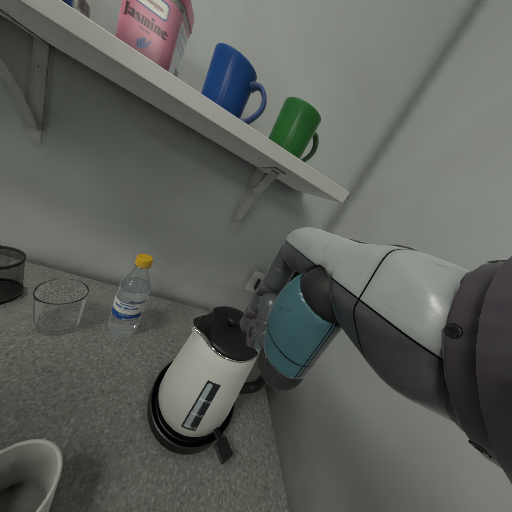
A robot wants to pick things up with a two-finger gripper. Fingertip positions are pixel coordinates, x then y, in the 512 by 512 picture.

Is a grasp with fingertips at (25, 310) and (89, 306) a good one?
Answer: Yes

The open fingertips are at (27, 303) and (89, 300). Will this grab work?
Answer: Yes

